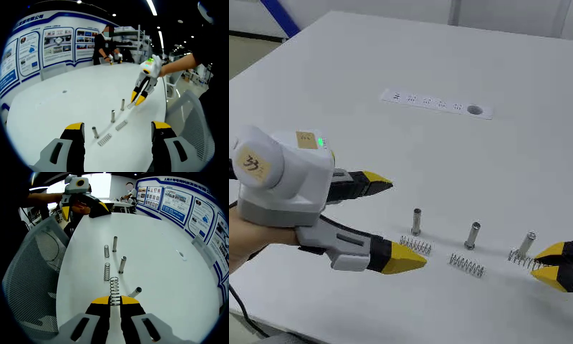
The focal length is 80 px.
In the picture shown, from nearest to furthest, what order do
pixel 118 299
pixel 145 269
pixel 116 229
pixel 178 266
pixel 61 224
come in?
pixel 118 299, pixel 145 269, pixel 178 266, pixel 116 229, pixel 61 224

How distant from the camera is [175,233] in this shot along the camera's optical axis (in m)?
0.577

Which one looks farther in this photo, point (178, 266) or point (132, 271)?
point (178, 266)

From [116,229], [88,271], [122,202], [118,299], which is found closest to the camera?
[118,299]

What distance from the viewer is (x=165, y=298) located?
0.548ft

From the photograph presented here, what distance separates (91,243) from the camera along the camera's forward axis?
0.296 metres

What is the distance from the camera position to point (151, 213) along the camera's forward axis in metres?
2.509

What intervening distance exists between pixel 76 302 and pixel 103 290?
0.076m

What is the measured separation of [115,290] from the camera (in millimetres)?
180

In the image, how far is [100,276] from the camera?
0.661 ft

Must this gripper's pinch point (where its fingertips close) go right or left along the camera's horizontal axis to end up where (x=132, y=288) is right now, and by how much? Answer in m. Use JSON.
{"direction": "right", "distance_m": 0.041}

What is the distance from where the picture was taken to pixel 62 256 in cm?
26.5

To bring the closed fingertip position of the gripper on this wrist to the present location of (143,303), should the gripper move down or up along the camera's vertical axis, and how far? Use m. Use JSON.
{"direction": "down", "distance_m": 0.047}

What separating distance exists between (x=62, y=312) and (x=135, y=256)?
0.950ft

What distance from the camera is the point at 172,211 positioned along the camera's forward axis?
4.889 feet

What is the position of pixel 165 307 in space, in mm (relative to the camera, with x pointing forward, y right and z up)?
(148, 140, -131)

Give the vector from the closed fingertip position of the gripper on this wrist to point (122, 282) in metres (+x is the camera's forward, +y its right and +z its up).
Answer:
(0.072, 0.015, 0.004)

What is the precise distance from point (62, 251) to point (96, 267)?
194 mm

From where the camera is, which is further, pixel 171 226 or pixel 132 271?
pixel 171 226

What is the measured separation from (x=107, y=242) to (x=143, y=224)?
403mm

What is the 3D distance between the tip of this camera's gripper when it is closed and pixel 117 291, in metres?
0.055

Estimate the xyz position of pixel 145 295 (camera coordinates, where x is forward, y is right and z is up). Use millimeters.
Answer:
(174, 79, -93)

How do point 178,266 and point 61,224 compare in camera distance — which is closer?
point 178,266

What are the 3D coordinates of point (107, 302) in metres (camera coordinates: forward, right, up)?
(0.083, -0.010, -0.051)

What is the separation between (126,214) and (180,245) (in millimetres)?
602

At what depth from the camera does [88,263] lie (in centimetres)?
22.7

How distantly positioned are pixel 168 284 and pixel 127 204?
2.260m
